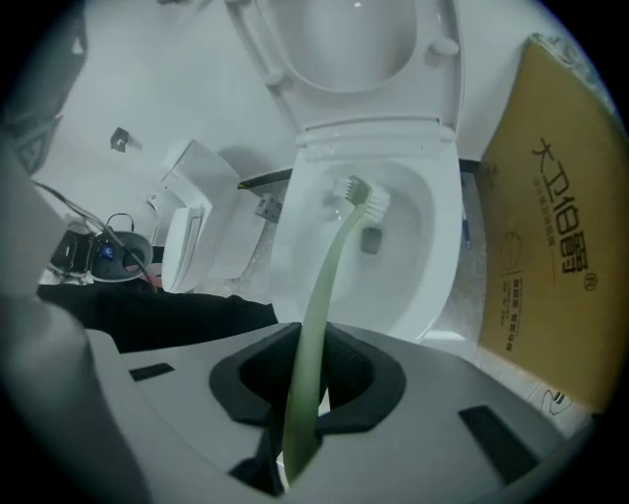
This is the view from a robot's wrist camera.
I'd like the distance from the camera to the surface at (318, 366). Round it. 0.08 m
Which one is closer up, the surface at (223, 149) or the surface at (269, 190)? the surface at (223, 149)
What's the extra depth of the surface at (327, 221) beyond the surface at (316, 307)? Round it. 0.28 m
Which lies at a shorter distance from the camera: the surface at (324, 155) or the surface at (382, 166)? the surface at (382, 166)
